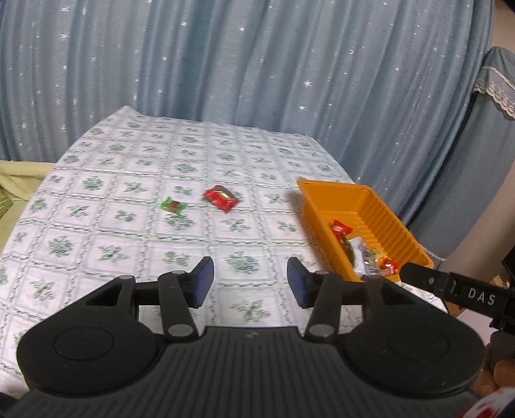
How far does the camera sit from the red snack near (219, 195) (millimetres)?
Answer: About 455 mm
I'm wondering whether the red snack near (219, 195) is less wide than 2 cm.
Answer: No
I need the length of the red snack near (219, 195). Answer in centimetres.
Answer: About 5.5 cm
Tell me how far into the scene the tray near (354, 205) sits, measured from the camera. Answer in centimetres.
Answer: About 55.2 cm
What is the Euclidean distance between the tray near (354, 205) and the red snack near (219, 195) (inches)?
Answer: About 13.0 in
